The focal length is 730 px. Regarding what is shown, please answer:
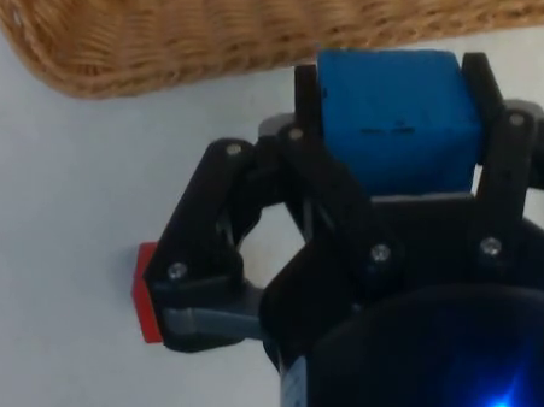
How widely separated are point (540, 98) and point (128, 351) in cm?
35.6

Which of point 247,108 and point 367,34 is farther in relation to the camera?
point 247,108

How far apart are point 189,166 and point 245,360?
0.625ft

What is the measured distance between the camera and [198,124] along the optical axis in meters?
0.458

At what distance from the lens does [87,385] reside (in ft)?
1.980

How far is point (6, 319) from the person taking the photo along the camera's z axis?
557 mm

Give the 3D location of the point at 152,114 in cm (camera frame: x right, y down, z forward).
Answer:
(-7.3, -5.4, 45.3)

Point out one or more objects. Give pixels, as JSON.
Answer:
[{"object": "red cube", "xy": [145, 293]}, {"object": "blue cube", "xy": [398, 118]}]

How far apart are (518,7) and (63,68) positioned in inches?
8.65

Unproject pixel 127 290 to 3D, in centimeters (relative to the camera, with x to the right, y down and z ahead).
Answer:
(-10.5, 6.4, 54.1)

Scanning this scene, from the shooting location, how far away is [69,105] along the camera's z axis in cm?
44.9

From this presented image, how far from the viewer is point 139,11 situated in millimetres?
392

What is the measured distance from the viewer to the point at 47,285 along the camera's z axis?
537mm

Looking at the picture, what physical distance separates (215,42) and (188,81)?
23 mm

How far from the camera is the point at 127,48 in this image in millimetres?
374

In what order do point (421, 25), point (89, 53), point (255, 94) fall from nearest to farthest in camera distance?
point (421, 25) < point (89, 53) < point (255, 94)

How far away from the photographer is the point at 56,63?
36.0 cm
